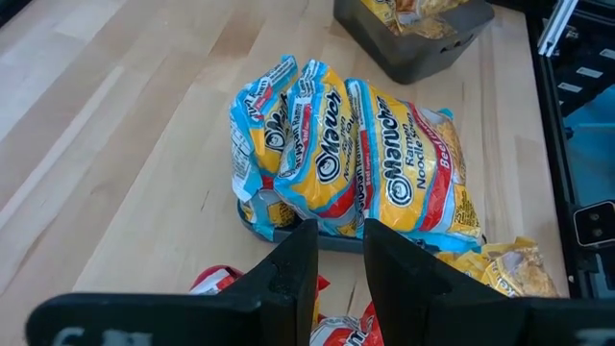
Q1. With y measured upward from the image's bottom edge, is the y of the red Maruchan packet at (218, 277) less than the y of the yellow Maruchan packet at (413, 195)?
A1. Yes

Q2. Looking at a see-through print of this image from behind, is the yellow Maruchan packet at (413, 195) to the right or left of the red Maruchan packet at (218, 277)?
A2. Left

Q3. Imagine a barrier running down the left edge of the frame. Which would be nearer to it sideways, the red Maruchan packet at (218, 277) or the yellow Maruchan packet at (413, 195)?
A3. The red Maruchan packet

